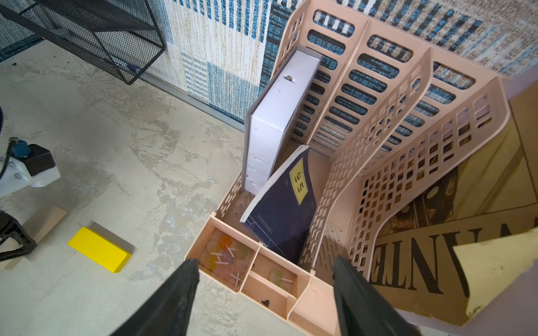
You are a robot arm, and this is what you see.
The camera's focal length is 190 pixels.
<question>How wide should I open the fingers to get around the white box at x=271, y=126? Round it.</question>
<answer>5 centimeters</answer>
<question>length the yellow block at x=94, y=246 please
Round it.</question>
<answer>10 centimeters</answer>
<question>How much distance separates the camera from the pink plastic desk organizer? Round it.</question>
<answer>27 centimeters</answer>
